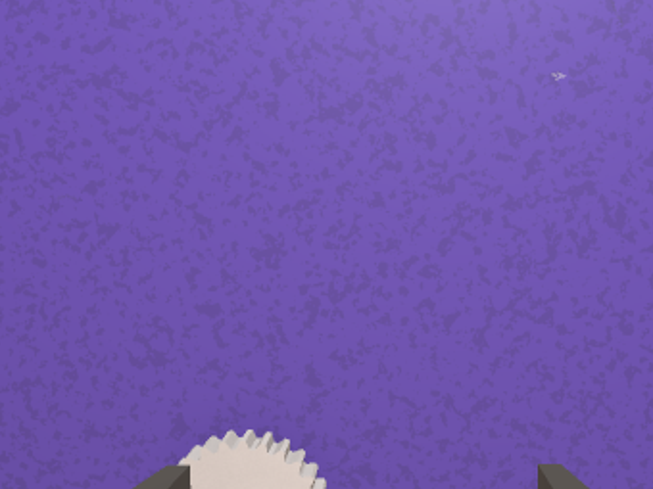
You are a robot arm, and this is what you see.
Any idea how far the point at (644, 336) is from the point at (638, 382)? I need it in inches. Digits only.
0.6
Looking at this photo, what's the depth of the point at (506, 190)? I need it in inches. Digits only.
6.2
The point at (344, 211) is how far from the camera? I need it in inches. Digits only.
6.4
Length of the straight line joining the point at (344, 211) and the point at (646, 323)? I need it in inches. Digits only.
3.8
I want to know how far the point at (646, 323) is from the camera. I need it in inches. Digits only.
6.1
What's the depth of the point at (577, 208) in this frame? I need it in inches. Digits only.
6.1
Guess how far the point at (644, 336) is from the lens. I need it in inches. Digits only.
6.1
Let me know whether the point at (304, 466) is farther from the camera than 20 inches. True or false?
false
